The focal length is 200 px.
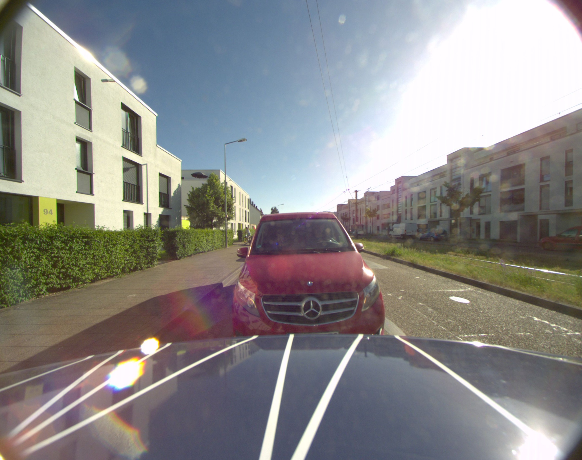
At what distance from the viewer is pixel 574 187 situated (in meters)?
18.2

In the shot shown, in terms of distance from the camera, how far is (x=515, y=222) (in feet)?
75.8

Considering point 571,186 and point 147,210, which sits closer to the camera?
point 147,210

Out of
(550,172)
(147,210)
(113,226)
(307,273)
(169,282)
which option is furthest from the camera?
(550,172)

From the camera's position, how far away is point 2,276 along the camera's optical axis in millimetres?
3715

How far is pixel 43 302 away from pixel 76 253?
3.77 feet

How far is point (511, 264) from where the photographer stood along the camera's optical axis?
8937 millimetres

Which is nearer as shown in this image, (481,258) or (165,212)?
(481,258)

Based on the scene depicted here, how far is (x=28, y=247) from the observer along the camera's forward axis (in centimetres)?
401

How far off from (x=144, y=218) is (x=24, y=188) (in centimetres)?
594

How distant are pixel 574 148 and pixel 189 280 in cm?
3204

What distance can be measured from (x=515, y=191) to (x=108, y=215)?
1476 inches

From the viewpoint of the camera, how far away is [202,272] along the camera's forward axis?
301 inches

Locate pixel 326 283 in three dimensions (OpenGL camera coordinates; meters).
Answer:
(0.39, -0.59, -2.34)

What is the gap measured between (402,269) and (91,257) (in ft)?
32.3

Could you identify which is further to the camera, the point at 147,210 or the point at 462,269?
the point at 147,210

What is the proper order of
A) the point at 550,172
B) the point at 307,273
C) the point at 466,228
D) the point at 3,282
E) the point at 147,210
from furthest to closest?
the point at 466,228 → the point at 550,172 → the point at 147,210 → the point at 3,282 → the point at 307,273

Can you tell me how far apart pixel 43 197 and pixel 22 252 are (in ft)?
17.2

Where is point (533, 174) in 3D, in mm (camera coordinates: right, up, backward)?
(25099, 5997, -21237)

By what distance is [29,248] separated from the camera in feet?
13.3

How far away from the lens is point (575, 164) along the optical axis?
1814cm

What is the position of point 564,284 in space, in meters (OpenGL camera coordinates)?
(7.91, -1.50, -5.94)

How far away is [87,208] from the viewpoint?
30.2 feet
